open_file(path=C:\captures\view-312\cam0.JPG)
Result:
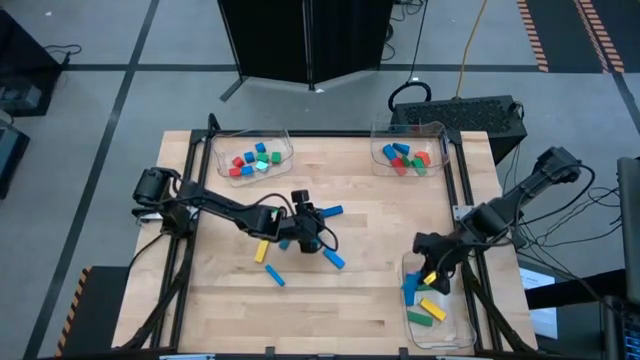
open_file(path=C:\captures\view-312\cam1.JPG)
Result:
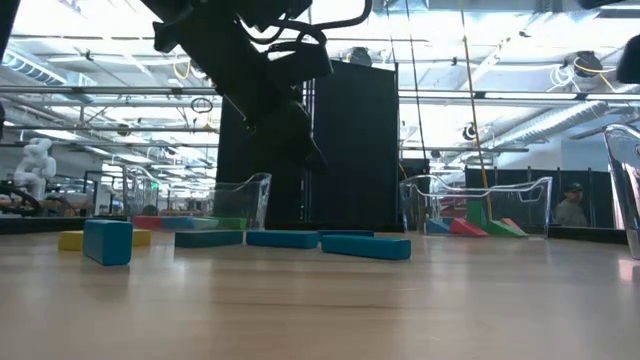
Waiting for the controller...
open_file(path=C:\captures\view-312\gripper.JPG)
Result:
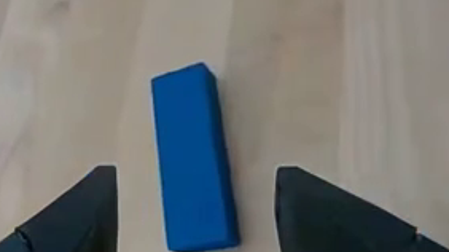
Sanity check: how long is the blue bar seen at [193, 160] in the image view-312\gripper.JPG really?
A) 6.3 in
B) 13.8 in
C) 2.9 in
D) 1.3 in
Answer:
C
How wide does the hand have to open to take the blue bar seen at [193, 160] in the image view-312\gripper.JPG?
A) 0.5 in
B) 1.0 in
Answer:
B
